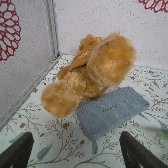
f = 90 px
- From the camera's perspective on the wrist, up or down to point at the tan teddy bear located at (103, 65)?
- up
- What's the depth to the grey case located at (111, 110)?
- 200 millimeters
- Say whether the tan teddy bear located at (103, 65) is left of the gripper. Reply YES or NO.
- NO
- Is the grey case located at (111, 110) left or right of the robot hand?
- right
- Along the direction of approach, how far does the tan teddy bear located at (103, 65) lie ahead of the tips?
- 51 millimeters
